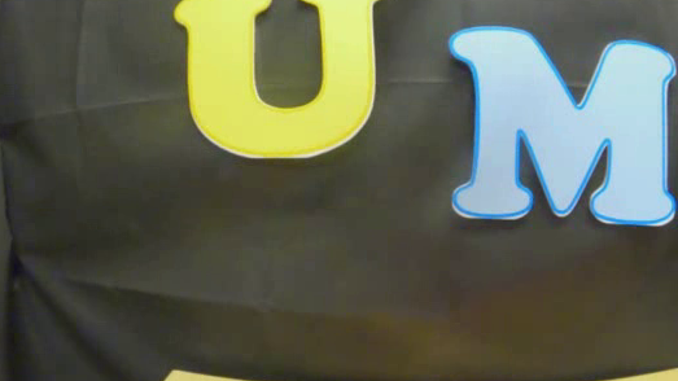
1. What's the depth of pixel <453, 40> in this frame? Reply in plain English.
Depth: 57.5 cm.
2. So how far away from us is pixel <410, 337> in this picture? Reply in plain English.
I'd say 61.3 cm.
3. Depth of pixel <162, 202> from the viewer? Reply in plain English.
It's roughly 65.5 cm from the lens.
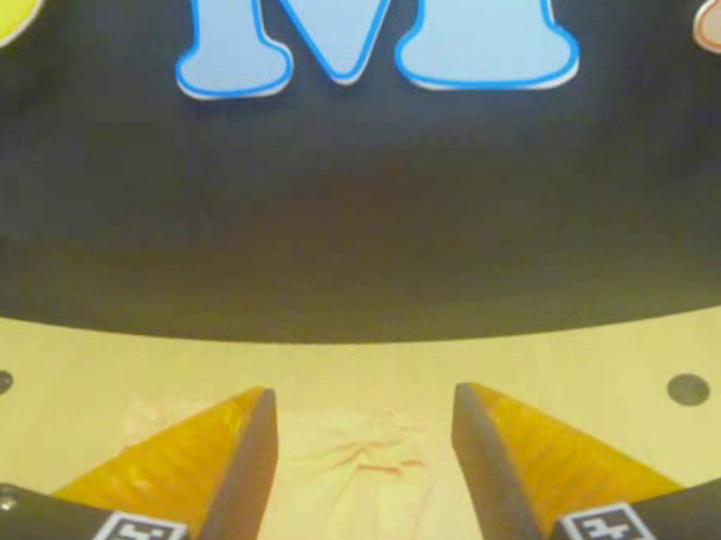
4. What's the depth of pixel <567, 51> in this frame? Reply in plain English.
Depth: 38.3 cm.
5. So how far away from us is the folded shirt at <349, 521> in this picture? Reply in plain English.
I'd say 43.3 cm.
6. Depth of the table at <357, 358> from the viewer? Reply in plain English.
It's roughly 63.1 cm from the lens.
